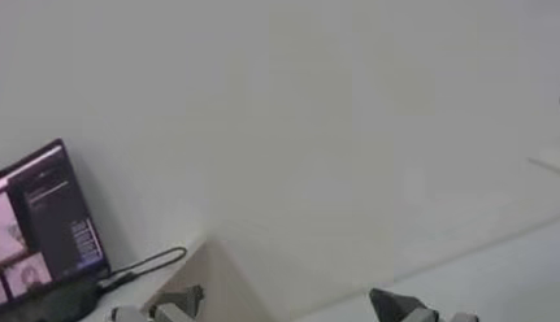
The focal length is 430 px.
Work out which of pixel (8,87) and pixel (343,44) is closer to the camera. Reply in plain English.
Pixel (343,44), I think.
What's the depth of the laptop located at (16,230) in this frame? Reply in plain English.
74.7 cm.
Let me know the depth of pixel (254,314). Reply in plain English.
73.0 cm.
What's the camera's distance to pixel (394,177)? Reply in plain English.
Depth: 66.1 cm.
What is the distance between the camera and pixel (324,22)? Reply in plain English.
Maybe 65.0 cm.
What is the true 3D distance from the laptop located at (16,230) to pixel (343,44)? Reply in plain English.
Estimated: 64.9 cm.
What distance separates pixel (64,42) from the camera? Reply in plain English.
Depth: 72.8 cm.
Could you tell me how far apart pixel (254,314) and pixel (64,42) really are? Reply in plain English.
56.9 cm
